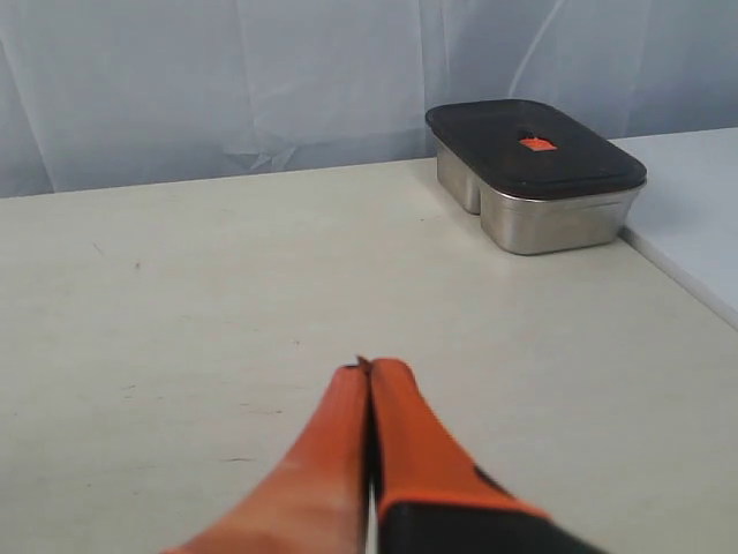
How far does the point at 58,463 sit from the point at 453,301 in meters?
0.283

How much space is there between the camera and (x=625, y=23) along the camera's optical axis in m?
0.664

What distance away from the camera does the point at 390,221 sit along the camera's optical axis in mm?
559

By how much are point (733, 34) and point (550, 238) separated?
1.421 ft

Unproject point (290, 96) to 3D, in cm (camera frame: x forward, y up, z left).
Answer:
(64.9, 18.0, 8.8)

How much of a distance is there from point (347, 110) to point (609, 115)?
1.099ft

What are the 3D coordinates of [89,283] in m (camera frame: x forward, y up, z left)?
(0.481, -0.024, 0.234)

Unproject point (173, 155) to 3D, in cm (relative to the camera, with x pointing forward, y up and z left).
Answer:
(66.6, 11.6, 22.6)

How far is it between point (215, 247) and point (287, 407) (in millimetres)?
217

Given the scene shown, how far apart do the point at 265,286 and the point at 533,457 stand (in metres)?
0.247

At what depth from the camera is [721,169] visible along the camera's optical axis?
0.623 meters

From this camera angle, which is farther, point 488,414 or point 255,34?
point 255,34

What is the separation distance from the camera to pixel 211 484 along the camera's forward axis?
1.025 ft

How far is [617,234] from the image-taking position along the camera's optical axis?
19.97 inches

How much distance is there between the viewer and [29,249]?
20.90 inches

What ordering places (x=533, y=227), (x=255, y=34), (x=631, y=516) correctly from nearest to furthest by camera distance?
1. (x=631, y=516)
2. (x=533, y=227)
3. (x=255, y=34)

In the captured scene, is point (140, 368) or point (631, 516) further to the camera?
point (140, 368)

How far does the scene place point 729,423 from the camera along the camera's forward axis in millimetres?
341

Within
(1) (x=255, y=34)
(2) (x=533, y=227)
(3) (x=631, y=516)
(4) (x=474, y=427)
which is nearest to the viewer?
(3) (x=631, y=516)

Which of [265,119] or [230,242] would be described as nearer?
[230,242]

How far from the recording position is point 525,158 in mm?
496

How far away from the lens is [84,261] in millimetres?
510

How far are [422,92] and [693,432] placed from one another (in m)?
0.462
